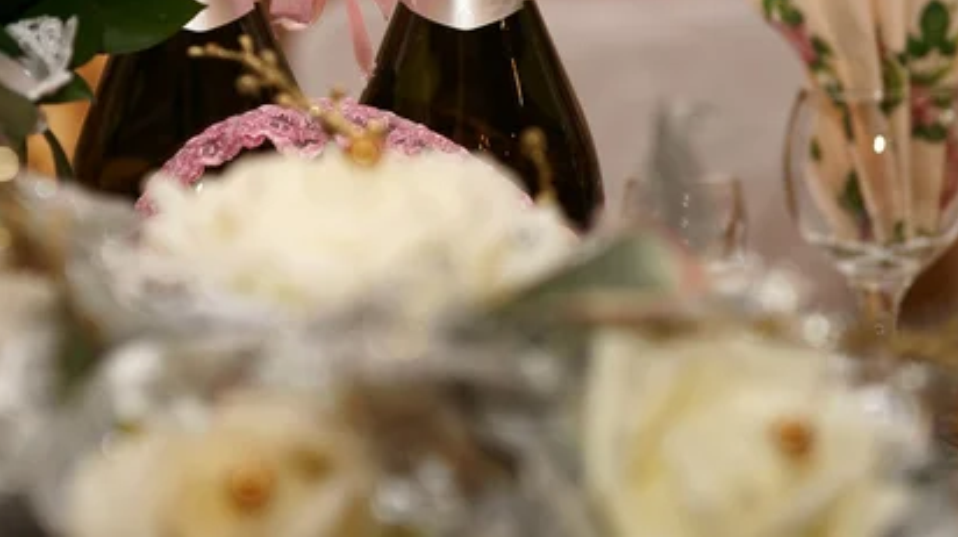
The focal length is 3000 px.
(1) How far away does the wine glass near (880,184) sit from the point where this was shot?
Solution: ~1.338 m
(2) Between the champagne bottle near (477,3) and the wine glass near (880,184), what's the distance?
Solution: ~0.383 m
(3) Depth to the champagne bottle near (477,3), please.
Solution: ~1.019 m
